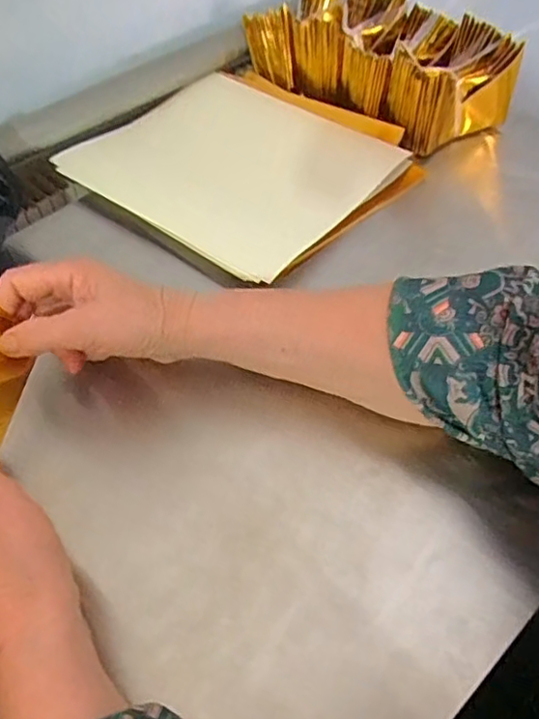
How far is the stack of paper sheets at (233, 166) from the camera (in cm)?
55.6
